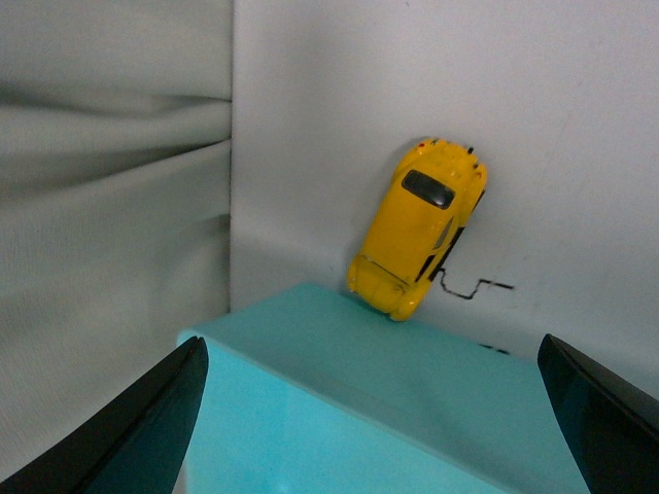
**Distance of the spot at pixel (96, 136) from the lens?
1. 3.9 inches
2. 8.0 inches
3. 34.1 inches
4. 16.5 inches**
2

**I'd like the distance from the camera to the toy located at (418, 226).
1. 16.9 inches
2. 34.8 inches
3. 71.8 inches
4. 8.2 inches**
4

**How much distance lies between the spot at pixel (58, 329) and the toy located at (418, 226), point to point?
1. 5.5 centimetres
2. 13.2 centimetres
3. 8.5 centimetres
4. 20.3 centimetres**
4

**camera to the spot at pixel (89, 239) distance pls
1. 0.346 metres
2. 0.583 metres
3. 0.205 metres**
3

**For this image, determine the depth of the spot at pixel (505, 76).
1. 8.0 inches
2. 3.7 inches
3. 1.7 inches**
1

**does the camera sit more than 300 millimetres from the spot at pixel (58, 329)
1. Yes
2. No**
2

